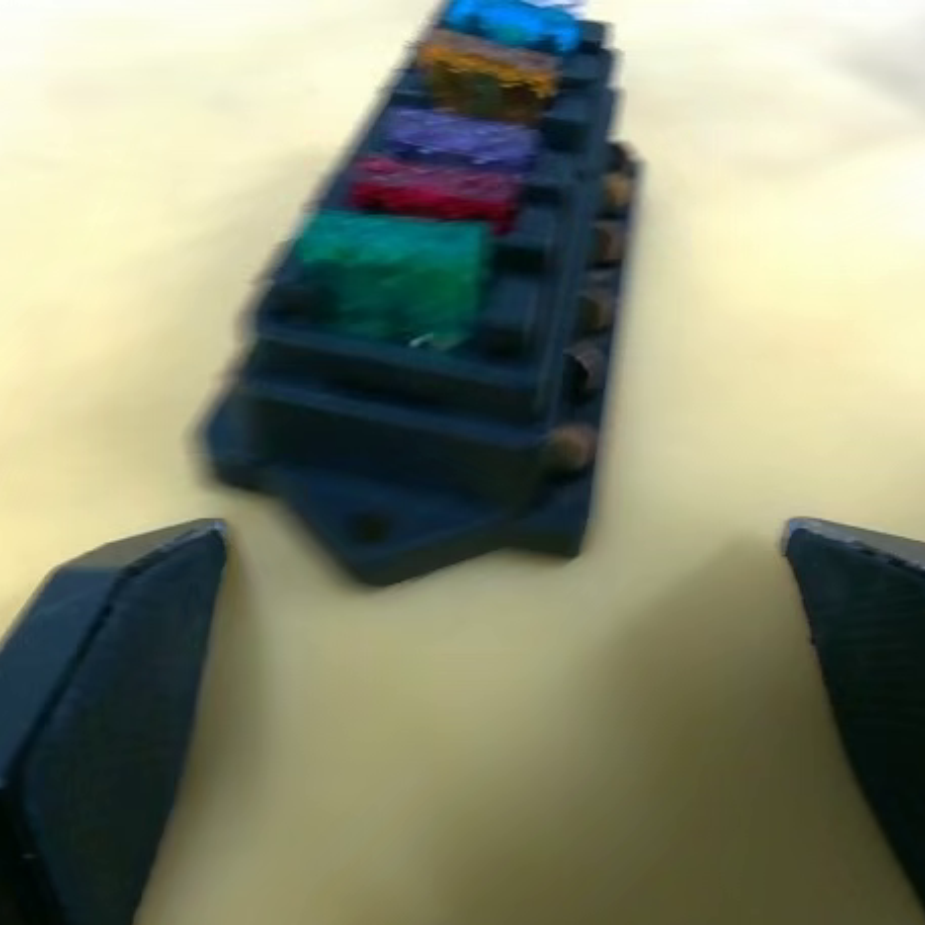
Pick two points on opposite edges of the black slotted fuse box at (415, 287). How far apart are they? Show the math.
True span ≈ 4.9 cm
Edges: (272, 265), (616, 319)
Span in the image = √((616 - 272)² + (319 - 265)²) = 348 px
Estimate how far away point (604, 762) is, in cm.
8.9
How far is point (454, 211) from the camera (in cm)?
10.5
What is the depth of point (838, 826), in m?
0.083
